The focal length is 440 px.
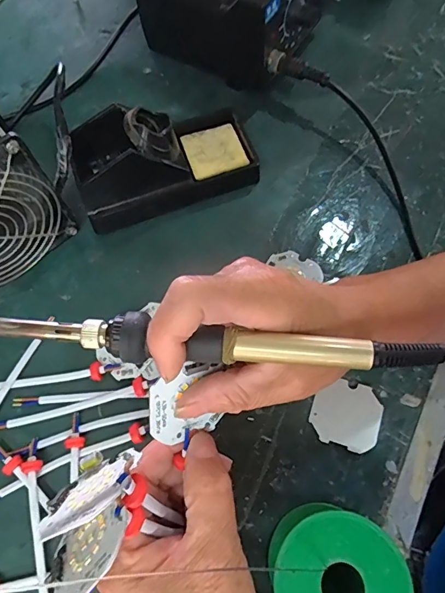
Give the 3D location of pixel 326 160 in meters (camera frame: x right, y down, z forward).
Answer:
(0.095, -0.124, 0.398)

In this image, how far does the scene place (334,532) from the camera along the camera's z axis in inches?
9.07

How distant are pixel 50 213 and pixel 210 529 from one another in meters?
0.254

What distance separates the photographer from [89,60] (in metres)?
0.455

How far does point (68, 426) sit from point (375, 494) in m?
0.221

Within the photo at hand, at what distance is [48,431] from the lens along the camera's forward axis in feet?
1.037

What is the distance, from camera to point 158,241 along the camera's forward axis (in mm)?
372

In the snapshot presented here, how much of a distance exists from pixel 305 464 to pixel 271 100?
1.090 feet

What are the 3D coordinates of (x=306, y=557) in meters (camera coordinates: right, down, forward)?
(0.043, 0.136, 0.226)

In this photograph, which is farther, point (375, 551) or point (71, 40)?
point (71, 40)

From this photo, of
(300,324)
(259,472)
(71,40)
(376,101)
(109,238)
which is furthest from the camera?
(71,40)

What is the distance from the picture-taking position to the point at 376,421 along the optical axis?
306 mm

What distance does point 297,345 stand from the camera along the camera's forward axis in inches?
7.55

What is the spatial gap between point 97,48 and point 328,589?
20.06 inches

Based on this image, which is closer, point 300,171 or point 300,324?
point 300,324

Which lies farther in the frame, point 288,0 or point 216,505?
point 288,0

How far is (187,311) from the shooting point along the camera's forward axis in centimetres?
17.1

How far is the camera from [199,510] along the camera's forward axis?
197 millimetres

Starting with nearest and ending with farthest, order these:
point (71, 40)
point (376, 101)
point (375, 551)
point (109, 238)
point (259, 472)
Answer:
1. point (375, 551)
2. point (259, 472)
3. point (109, 238)
4. point (376, 101)
5. point (71, 40)

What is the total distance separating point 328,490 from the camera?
0.298 meters

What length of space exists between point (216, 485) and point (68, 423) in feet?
0.522

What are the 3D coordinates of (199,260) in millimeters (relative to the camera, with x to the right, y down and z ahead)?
(-19, -31, 366)

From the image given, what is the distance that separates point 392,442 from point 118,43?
457 millimetres
